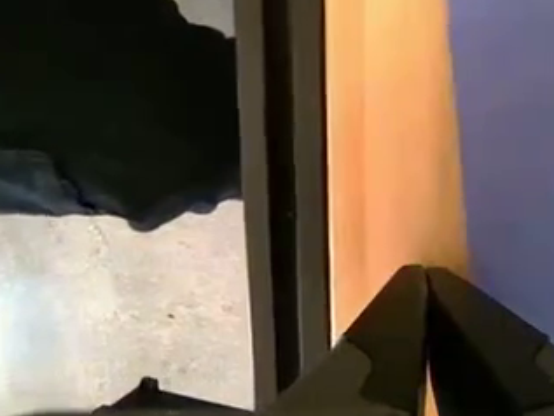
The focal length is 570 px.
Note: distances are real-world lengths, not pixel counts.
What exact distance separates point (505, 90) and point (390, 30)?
0.02 meters

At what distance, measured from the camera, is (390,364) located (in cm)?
6.5

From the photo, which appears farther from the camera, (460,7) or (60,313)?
(60,313)

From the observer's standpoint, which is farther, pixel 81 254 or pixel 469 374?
pixel 81 254

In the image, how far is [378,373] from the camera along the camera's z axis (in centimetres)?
6.3

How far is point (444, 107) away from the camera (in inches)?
3.81

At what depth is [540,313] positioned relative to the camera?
9.7 cm

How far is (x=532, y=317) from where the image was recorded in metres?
0.10

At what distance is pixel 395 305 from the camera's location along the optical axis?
83mm

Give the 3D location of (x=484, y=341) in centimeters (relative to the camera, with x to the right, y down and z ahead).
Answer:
(2.7, 1.7, 7.0)

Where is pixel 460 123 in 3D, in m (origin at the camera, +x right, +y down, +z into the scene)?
(0.033, -0.015, 0.096)

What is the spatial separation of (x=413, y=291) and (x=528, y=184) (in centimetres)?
2.9

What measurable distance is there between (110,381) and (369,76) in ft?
3.76

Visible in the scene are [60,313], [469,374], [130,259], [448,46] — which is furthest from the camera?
[60,313]

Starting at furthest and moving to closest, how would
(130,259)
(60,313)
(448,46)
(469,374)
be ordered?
(60,313) > (130,259) > (448,46) > (469,374)

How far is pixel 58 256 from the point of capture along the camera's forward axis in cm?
112.7

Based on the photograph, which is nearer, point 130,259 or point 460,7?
point 460,7

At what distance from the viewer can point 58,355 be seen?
1195 mm

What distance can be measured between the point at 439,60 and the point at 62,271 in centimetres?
112.8

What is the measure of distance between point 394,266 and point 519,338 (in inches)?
1.61

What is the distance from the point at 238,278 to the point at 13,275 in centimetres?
51.0

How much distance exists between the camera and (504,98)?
9.3 centimetres

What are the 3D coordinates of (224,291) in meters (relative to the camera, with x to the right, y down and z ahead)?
(-0.081, 0.137, 0.965)
